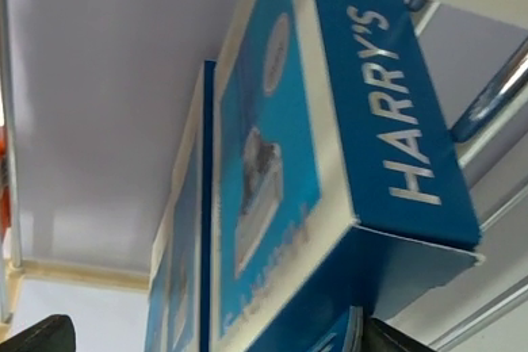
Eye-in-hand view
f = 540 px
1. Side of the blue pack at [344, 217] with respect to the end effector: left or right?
right
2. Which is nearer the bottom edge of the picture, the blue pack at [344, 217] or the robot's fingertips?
the robot's fingertips
